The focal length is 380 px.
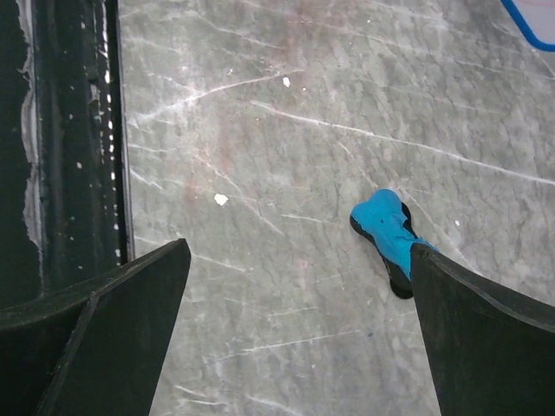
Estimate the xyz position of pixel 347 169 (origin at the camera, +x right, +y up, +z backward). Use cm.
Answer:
(5.4, 3.0, -28.8)

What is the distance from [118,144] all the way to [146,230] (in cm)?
7.4

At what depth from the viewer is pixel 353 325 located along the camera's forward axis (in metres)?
0.278

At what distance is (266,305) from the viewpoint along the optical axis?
28.8 centimetres

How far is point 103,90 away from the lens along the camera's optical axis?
31.9 centimetres

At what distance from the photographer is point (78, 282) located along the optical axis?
309 millimetres

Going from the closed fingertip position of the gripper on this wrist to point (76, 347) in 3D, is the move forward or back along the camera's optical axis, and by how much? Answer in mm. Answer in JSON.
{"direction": "back", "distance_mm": 63}

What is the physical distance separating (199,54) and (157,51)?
3.5cm

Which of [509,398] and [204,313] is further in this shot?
[204,313]

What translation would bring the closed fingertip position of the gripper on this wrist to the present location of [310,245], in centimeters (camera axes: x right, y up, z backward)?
(1.8, -1.1, -13.8)

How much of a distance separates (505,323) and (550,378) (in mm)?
16

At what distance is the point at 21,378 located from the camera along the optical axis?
0.071 m

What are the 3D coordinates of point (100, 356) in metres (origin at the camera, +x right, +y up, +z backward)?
(-0.043, -0.036, -0.094)

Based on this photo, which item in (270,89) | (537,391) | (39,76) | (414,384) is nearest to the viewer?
(537,391)

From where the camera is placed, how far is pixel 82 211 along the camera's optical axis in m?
0.313

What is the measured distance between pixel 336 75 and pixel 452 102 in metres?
0.093

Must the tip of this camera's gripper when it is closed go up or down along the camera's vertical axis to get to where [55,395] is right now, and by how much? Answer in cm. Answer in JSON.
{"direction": "down", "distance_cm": 2.0}

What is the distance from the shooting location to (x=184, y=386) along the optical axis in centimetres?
29.3

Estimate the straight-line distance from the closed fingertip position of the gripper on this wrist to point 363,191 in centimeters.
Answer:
15.1

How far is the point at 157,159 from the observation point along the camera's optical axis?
0.309 meters

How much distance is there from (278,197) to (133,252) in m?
0.123

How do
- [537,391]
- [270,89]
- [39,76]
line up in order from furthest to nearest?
[39,76], [270,89], [537,391]

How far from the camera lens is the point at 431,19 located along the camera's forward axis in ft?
0.942

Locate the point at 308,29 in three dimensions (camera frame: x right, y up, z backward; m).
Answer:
(0.025, 0.144, -0.300)

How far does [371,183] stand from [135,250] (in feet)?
0.629

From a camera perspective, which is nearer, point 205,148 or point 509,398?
point 509,398

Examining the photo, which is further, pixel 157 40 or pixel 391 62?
pixel 157 40
